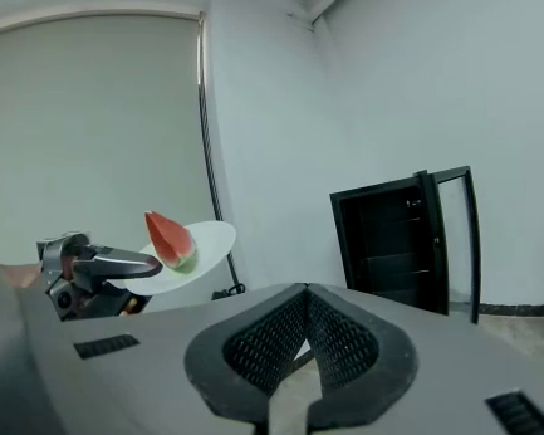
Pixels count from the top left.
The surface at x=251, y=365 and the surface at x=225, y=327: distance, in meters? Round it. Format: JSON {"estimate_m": 0.02}
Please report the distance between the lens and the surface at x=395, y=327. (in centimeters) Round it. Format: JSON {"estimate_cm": 6}
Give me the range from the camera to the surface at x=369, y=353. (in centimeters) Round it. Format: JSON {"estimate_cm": 6}
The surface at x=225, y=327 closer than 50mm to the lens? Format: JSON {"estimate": false}
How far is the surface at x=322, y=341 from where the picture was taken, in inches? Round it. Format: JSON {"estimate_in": 4}
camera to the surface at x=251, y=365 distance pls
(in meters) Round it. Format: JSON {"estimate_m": 0.07}
